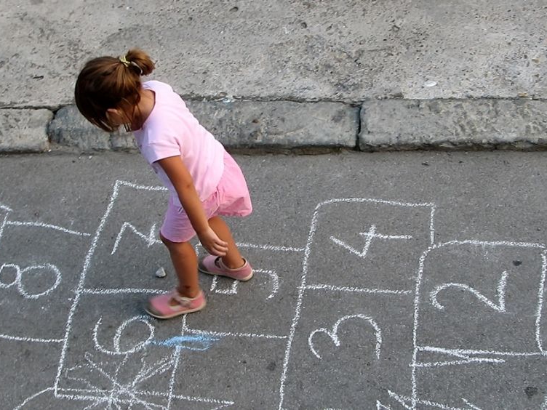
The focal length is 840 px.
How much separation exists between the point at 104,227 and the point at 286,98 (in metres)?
1.08

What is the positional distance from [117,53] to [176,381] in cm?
205

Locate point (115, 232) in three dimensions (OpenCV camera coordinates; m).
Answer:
(-0.66, 0.12, 3.46)

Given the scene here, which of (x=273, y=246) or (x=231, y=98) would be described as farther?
(x=231, y=98)

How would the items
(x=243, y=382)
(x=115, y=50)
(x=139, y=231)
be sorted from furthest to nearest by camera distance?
1. (x=115, y=50)
2. (x=139, y=231)
3. (x=243, y=382)

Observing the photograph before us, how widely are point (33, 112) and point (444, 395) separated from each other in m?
2.34

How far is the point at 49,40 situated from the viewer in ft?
14.4

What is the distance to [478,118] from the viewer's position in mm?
3713

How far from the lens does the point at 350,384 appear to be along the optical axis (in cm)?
289

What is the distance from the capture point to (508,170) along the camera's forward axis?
3592mm

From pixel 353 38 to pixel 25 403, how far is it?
7.91ft

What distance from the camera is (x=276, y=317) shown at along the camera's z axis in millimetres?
3117

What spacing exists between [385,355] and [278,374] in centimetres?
38

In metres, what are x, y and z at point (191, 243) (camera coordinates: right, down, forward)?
(-0.33, 0.16, 3.40)

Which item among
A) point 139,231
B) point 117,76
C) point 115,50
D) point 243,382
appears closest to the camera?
point 117,76

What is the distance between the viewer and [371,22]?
432 centimetres

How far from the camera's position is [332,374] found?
2918mm

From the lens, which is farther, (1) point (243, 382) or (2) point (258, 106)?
(2) point (258, 106)

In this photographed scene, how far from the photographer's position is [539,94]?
151 inches

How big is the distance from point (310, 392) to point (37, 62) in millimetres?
2388

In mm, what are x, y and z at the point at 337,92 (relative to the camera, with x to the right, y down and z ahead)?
(303, -531, 3970)

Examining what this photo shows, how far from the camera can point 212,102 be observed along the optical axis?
3956mm

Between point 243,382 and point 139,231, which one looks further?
point 139,231
